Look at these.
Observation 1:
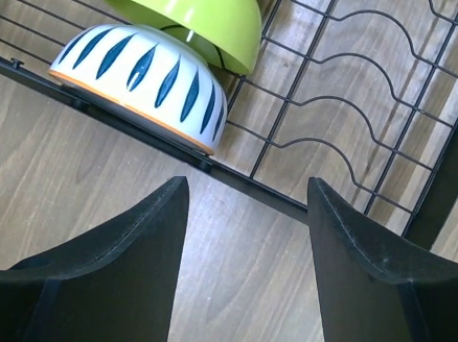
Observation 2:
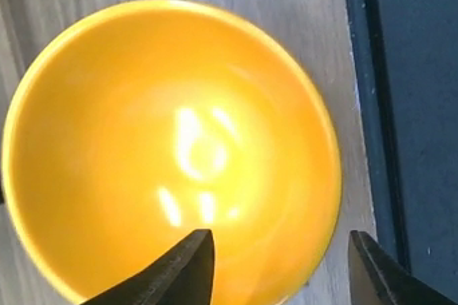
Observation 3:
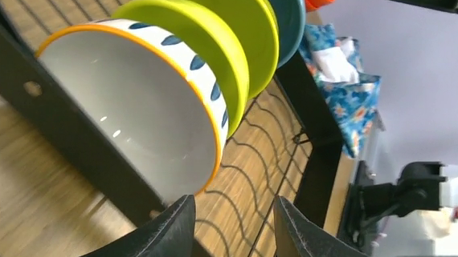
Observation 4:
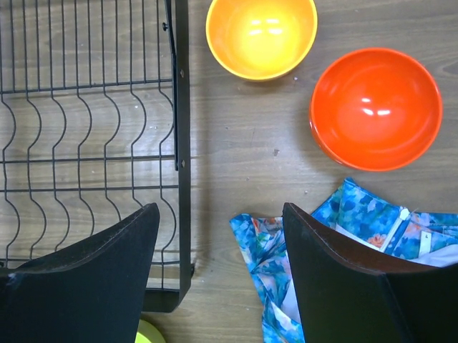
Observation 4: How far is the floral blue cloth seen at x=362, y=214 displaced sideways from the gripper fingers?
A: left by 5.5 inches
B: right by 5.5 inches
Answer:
B: right by 5.5 inches
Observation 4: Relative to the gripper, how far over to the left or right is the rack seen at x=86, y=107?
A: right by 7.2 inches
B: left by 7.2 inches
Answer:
B: left by 7.2 inches
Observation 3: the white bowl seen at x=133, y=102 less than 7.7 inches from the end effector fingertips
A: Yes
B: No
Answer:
A: Yes
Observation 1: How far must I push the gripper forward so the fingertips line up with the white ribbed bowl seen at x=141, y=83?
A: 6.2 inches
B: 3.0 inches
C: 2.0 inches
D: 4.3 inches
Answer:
B: 3.0 inches
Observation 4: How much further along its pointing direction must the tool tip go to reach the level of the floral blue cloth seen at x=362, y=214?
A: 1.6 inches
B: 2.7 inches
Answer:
B: 2.7 inches
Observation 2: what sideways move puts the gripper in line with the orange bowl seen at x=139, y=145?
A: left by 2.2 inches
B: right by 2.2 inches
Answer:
A: left by 2.2 inches
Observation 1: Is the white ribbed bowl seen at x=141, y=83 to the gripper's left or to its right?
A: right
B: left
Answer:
B: left
